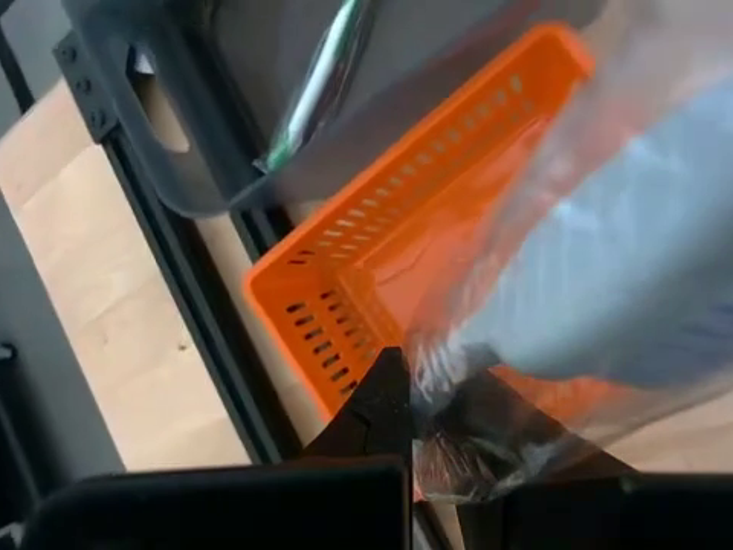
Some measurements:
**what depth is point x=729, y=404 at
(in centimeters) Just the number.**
19.2

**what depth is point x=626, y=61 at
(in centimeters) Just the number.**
19.3

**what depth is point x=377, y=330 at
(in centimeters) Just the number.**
24.0

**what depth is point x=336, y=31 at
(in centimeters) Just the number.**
22.7

